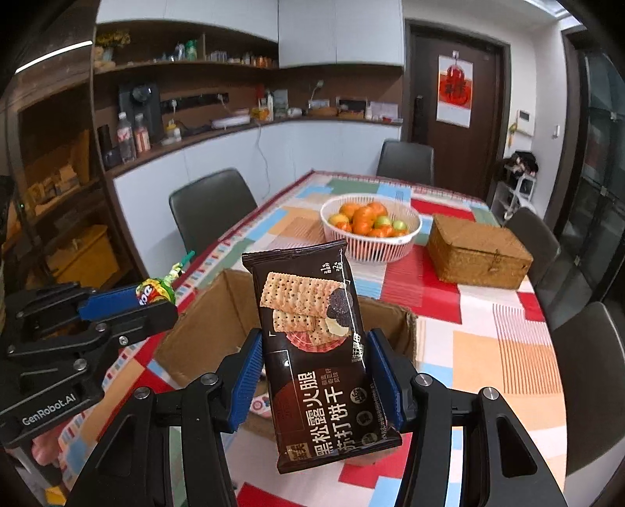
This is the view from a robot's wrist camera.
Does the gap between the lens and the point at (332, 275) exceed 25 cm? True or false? false
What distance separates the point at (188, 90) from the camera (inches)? Roughly 44.1 in.
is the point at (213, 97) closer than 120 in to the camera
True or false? true
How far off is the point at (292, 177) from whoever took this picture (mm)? It's about 1966 mm away.
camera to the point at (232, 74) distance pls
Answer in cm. Looks like 140.4 cm.
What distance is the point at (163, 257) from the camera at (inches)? Maybe 38.5 in.
